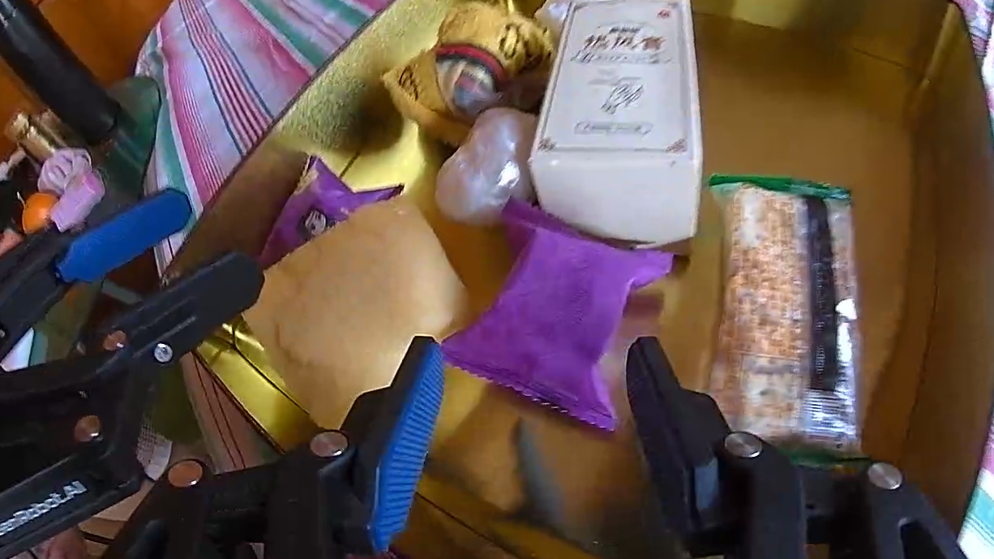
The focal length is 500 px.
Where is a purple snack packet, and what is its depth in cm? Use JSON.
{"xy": [537, 343], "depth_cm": 13.2}
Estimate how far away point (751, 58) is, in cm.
22.5
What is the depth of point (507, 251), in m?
0.19
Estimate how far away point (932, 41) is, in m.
0.17
